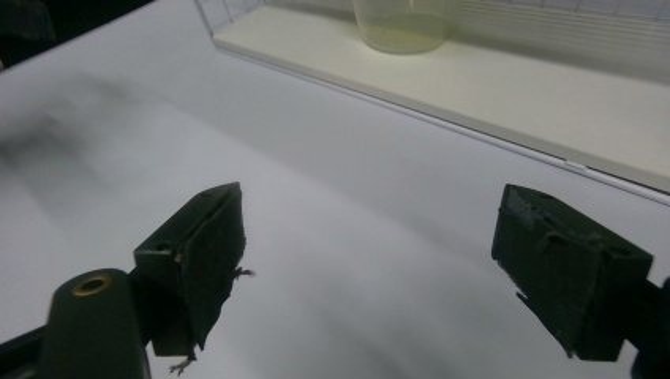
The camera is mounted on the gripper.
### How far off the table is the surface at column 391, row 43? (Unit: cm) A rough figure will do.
2 centimeters

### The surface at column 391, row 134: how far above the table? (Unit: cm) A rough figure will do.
0 centimeters

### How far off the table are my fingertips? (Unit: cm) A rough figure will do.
7 centimeters

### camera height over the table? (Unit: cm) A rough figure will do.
16 centimeters

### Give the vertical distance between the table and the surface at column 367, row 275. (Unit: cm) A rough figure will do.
0 centimeters

